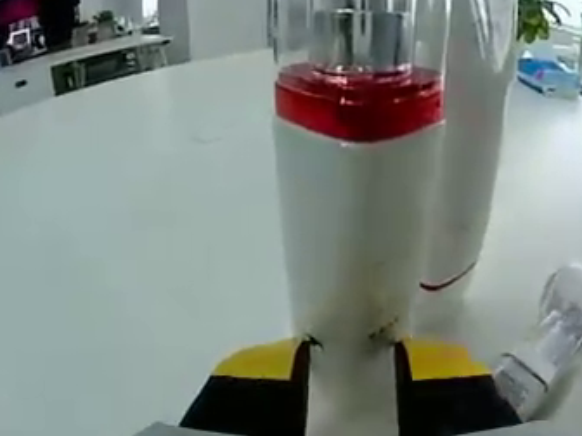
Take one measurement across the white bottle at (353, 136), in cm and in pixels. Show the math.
Actual span ≈ 4.2 cm
Edge pixels: (274, 136), (440, 136)
Span in the image = 440 − 274 = 166 px
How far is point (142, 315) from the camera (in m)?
0.169
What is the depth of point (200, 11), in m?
2.088
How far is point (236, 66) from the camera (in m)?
0.785
